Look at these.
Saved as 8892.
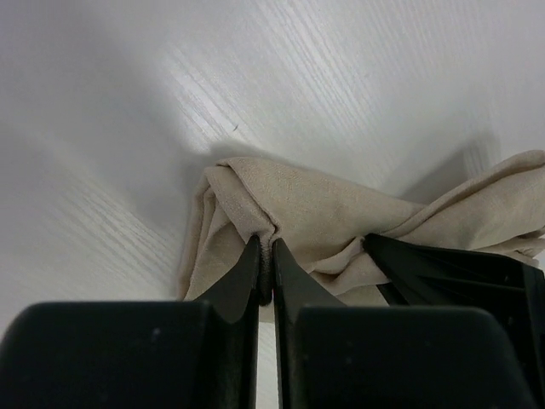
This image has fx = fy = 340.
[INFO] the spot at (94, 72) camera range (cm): 12.9
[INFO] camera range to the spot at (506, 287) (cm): 15.6
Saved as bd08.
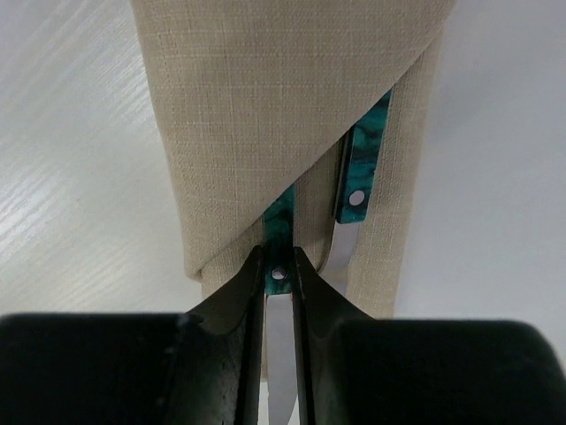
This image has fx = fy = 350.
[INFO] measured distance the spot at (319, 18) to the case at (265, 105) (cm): 2.9
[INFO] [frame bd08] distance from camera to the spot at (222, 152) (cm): 11.5
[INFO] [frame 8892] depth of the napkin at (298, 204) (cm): 16.8
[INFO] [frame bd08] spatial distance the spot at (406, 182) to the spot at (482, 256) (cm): 7.4
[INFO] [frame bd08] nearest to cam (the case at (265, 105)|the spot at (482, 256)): case at (265, 105)
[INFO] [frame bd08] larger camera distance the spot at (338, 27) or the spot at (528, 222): spot at (528, 222)
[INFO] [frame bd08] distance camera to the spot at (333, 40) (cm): 9.7
